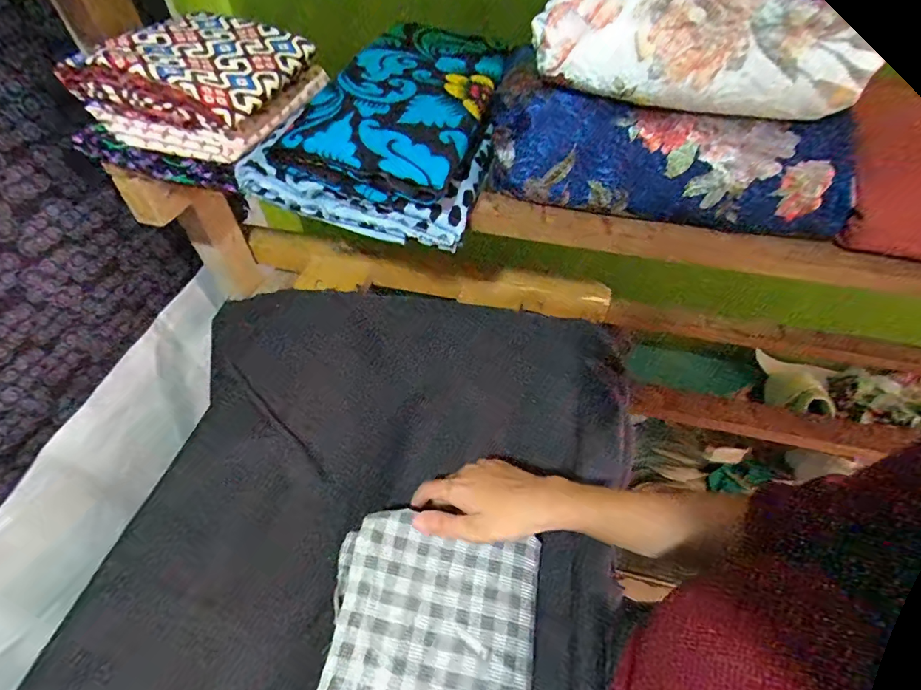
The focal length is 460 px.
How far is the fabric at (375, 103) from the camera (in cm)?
44.3
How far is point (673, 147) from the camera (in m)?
0.35
